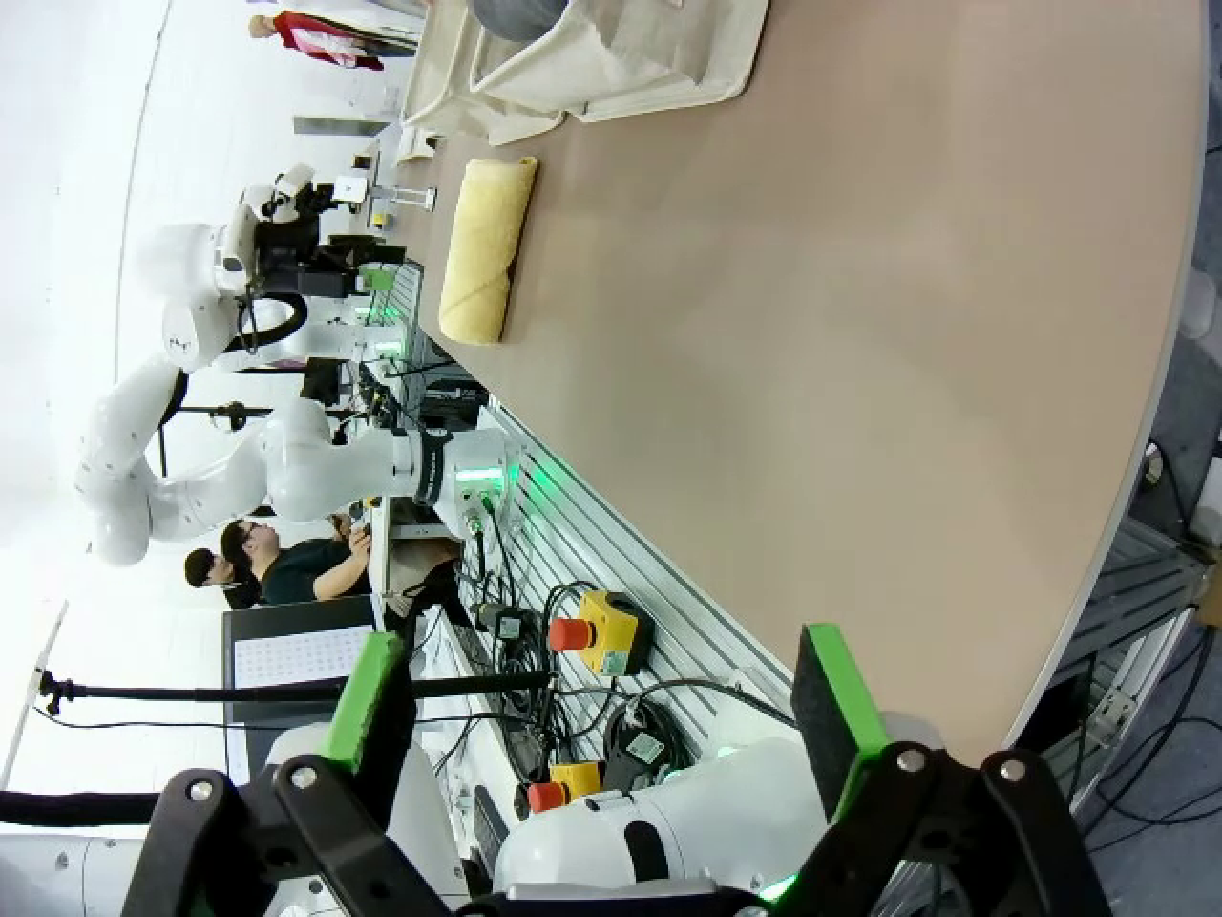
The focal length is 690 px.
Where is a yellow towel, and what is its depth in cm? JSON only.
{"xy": [491, 251], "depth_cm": 73.4}
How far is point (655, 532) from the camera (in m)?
0.49
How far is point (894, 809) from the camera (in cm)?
8.2
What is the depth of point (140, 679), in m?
3.23
